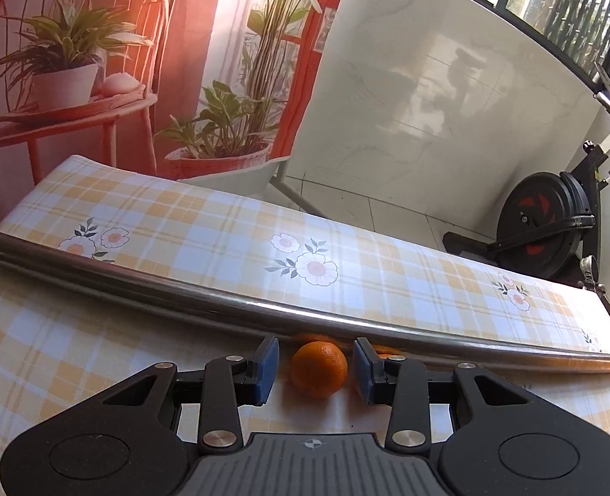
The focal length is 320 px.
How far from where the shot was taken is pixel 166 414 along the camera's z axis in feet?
0.23

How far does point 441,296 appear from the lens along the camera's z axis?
304mm

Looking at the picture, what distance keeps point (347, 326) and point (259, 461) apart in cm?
16.2

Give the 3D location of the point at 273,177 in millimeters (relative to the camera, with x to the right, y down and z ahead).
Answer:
(-117, -264, 1174)

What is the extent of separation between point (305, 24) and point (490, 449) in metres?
0.96

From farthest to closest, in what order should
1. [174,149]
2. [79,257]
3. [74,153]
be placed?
[174,149]
[74,153]
[79,257]

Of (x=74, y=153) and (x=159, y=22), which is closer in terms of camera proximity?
(x=159, y=22)

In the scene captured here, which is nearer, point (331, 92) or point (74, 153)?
point (74, 153)

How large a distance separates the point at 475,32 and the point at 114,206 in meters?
1.29

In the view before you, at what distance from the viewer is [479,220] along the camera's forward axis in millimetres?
1450

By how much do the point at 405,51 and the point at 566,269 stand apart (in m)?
0.98

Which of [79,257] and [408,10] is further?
[408,10]

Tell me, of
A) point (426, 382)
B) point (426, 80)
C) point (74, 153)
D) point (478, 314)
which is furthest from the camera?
point (426, 80)

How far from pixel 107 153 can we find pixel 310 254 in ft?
1.93

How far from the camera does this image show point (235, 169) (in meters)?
0.92

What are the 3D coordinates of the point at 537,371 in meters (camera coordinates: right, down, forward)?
(0.233, 0.120, 0.242)

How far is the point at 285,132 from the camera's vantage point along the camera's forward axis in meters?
1.00

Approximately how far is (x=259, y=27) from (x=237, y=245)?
2.201 feet

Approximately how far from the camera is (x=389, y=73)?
1048mm

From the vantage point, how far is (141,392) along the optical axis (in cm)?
7.8

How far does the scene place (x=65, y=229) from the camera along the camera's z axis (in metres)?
0.23

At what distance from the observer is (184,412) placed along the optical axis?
0.15 m

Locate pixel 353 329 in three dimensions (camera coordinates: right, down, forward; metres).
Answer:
(0.032, 0.054, 0.208)
